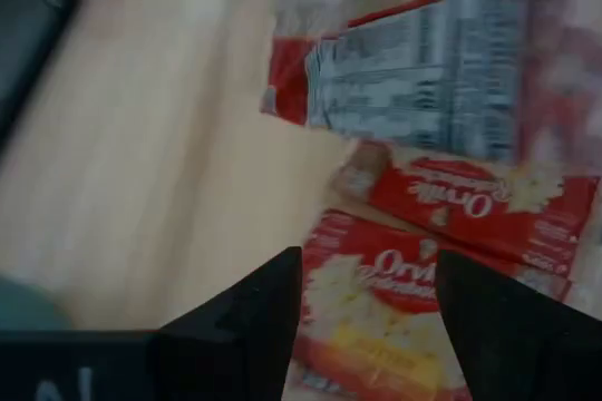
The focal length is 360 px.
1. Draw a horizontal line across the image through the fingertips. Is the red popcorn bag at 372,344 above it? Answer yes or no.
no
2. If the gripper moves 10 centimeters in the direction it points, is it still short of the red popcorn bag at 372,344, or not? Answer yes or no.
no
